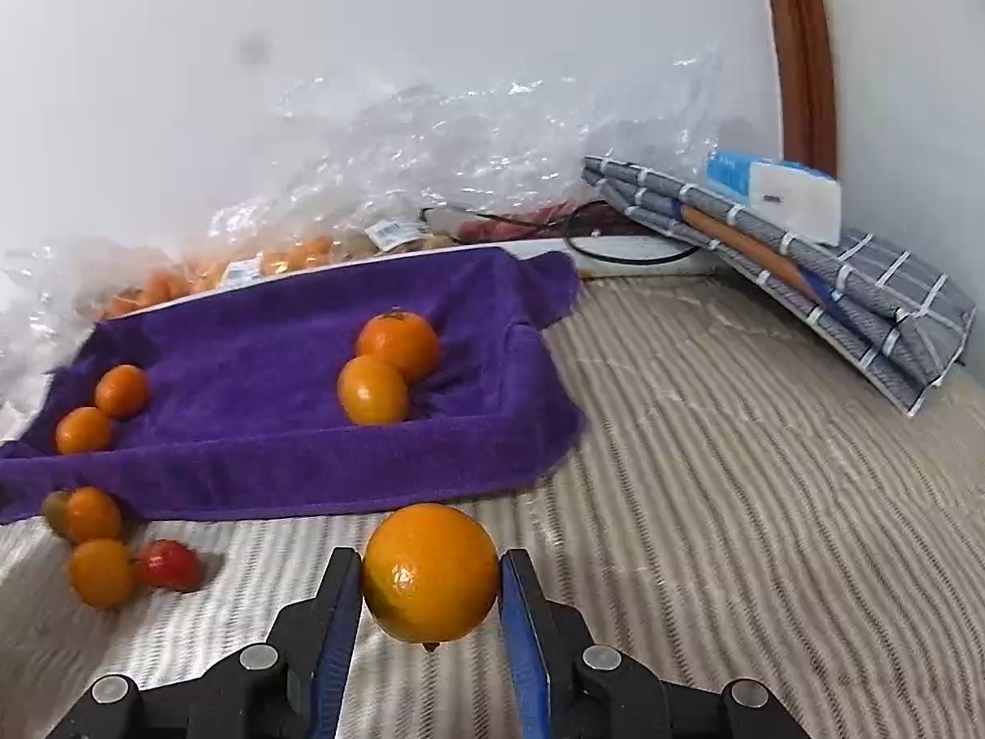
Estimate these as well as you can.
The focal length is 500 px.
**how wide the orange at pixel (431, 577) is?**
3.1 cm

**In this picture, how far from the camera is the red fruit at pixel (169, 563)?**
18.2 cm

